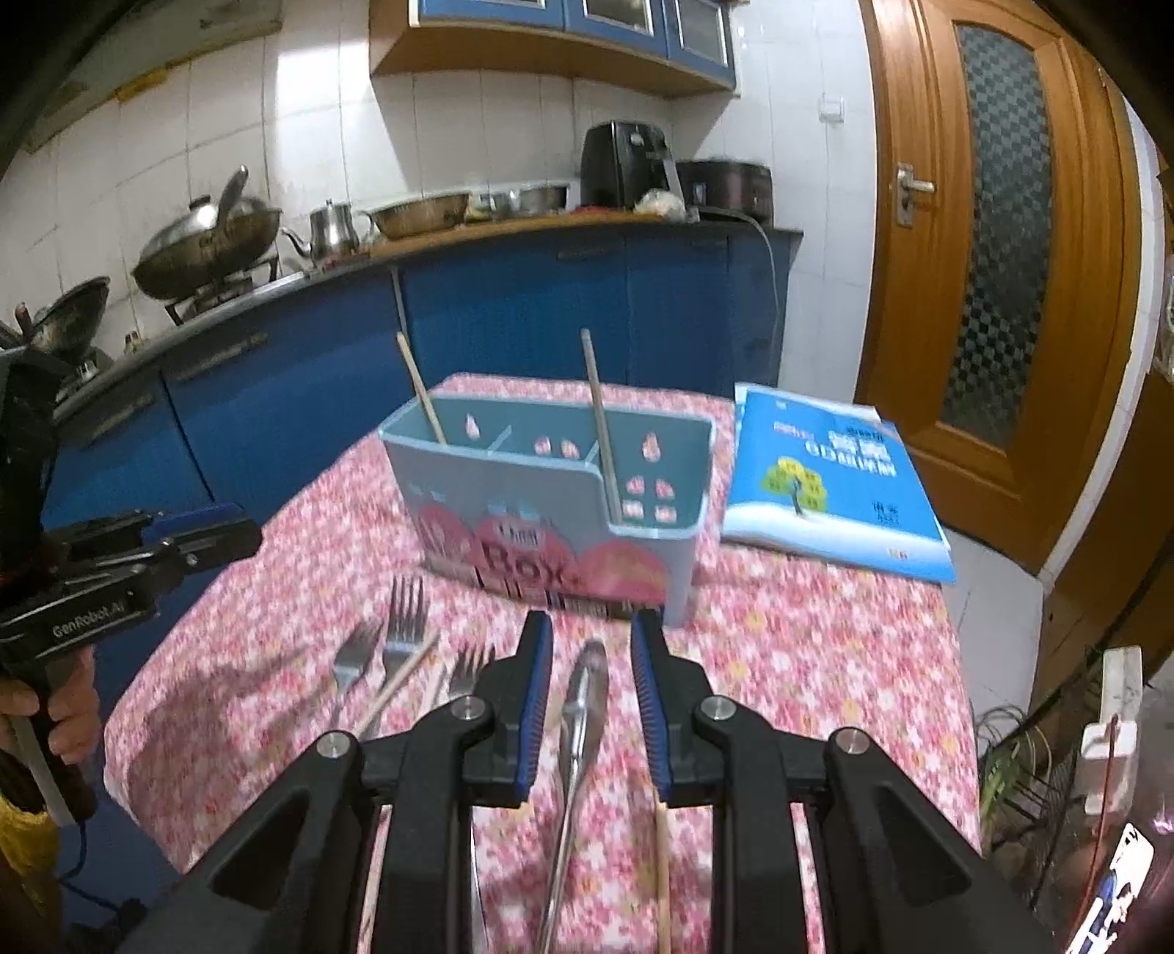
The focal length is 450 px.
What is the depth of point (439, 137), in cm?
82.7
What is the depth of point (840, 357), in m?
1.26
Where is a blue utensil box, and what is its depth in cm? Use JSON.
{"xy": [507, 505], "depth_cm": 23.3}
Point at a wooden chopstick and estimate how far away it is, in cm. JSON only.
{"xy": [430, 415], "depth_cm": 28.4}
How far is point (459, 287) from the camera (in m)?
0.64
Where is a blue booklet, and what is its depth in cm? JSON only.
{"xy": [825, 481], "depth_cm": 35.2}
